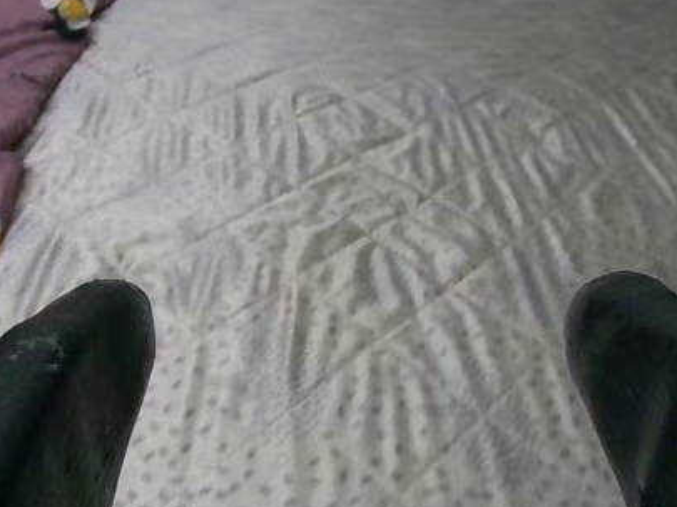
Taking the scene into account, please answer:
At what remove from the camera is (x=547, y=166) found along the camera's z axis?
74.6cm

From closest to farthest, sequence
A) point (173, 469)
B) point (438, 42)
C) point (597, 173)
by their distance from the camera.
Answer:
1. point (173, 469)
2. point (597, 173)
3. point (438, 42)

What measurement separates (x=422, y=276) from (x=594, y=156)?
0.315 meters

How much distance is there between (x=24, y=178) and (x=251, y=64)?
1.057ft

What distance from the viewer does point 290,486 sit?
0.424 metres

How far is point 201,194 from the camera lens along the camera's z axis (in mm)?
635

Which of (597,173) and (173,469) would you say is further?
(597,173)

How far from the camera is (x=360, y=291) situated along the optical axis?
0.563 meters

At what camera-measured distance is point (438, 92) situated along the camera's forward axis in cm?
83.8

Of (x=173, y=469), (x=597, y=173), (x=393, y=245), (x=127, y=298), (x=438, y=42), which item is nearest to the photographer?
(x=127, y=298)

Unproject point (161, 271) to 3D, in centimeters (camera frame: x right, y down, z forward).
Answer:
(-14.6, 1.6, 55.4)

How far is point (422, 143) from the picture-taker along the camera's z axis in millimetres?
748

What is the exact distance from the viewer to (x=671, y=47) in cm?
103.1

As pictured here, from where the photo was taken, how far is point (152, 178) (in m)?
0.646

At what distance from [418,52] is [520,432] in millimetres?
588

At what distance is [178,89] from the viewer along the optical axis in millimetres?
771

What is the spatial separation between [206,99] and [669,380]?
73.2 centimetres

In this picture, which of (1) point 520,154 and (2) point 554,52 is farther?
(2) point 554,52

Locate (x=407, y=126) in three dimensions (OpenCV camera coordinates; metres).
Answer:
(0.076, -0.141, 0.768)

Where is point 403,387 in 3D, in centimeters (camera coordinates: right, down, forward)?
(4.7, 9.8, 49.3)

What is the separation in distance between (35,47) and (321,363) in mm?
523

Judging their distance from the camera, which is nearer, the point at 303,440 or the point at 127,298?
the point at 127,298

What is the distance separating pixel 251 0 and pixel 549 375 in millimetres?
698
